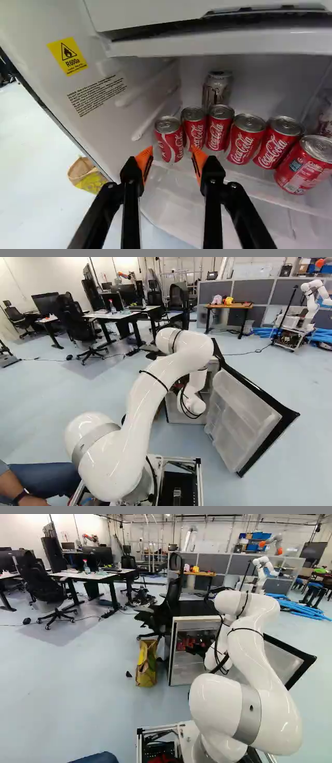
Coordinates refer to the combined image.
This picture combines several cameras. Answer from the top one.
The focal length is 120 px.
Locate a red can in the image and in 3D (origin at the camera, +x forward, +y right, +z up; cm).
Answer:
(169, 139), at (24.2, -0.3, -1.9)

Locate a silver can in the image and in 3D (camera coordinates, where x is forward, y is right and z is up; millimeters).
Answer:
[217,89], at (286, 106, 93)

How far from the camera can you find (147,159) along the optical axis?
0.164 metres

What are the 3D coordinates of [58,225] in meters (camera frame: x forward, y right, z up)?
(0.555, -0.522, -0.445)

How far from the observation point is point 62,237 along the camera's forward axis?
20.35 inches

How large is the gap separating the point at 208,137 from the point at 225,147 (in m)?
0.045

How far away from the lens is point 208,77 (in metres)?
0.295

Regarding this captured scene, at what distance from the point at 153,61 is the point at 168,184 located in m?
0.375

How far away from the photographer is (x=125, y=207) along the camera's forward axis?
10.0cm

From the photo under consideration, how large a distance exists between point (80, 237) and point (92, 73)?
0.561ft

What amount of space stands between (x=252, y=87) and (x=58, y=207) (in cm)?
99.4

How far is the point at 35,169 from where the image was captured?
0.811 meters

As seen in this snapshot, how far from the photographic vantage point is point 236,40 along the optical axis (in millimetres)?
108

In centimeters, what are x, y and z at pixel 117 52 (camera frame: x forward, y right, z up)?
(16.3, -7.1, 10.2)

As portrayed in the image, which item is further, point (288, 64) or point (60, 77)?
point (288, 64)

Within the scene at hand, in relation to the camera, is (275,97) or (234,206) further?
(275,97)

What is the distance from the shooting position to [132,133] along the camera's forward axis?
256 mm

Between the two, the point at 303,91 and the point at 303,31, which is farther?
the point at 303,91

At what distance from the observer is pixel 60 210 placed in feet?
1.977
